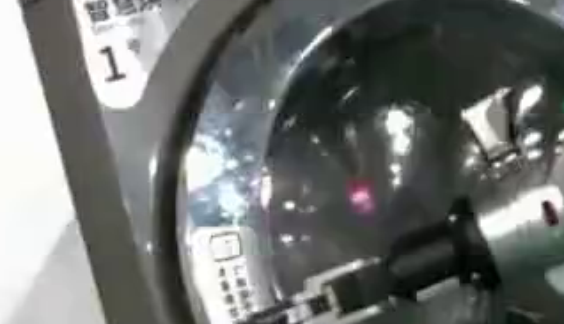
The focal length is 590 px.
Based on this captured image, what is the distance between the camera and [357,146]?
577 mm

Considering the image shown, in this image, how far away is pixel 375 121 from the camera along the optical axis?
0.584m

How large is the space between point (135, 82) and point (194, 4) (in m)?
0.091

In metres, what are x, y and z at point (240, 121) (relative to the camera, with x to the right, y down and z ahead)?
(-0.036, -0.037, 0.555)

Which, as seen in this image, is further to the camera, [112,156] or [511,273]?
[112,156]

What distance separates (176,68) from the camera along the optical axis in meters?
0.556

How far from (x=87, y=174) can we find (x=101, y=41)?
121mm

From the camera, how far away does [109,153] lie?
544mm

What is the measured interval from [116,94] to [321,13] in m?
0.204

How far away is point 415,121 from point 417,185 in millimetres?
67

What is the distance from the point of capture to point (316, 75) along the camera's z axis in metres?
0.568

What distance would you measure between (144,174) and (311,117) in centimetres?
16.2

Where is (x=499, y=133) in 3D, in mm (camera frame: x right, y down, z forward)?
(154, -20, 398)

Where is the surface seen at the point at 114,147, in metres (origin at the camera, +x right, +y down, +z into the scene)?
(-0.144, -0.012, 0.544)

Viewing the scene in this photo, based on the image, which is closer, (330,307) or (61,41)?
(330,307)

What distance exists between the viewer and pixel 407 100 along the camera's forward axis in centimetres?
59.1

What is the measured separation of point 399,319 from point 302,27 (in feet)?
0.952

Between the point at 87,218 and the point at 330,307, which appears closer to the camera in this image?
the point at 330,307

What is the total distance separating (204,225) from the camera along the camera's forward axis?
530 mm

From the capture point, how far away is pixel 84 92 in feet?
1.831

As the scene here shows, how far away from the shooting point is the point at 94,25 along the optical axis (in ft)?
1.854
